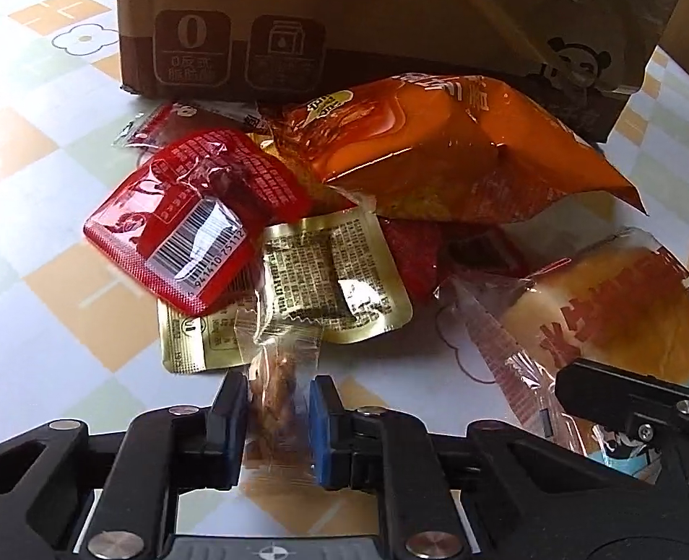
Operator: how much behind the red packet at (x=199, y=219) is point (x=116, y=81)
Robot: 6.2 centimetres farther.
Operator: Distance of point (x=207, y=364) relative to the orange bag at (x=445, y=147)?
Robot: approx 10.2 centimetres
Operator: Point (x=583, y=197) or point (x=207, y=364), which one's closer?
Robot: point (x=207, y=364)
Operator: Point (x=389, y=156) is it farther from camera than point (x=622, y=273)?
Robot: Nope
